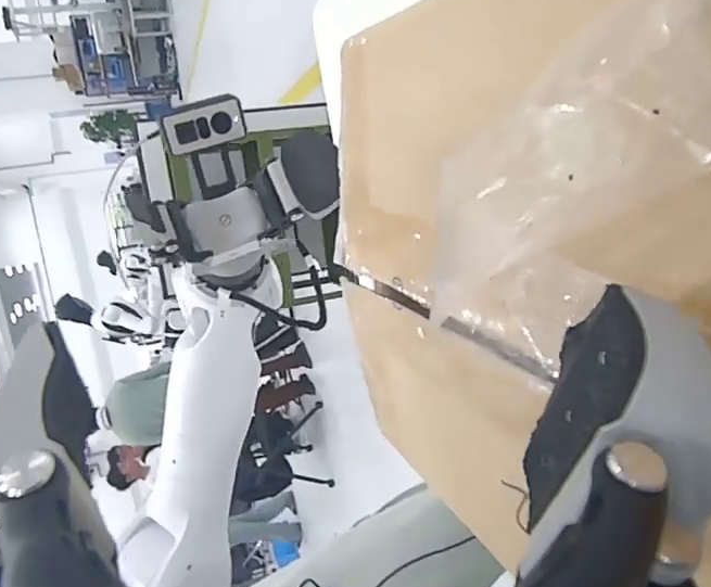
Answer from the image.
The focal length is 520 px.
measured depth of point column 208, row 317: 18.3 in
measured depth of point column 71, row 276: 255.6 in
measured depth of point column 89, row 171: 251.3 in
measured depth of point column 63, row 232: 253.1 in
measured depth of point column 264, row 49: 115.2 in
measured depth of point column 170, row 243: 12.9 in
